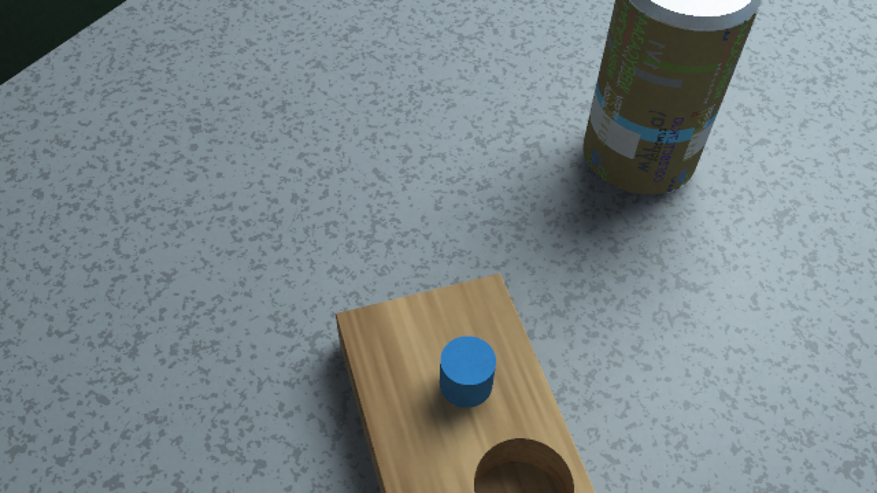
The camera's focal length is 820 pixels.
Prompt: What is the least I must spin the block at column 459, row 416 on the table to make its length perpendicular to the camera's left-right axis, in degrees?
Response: 19°.

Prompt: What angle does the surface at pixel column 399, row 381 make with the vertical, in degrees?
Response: 90°.

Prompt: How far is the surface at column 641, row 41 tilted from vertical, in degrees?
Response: 0°.

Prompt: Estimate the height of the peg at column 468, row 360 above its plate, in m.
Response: 0.021 metres.

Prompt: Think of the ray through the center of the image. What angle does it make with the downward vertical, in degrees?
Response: 37°.

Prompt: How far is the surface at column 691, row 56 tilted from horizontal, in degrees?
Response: 90°.

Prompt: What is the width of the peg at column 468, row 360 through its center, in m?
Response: 0.024 metres.

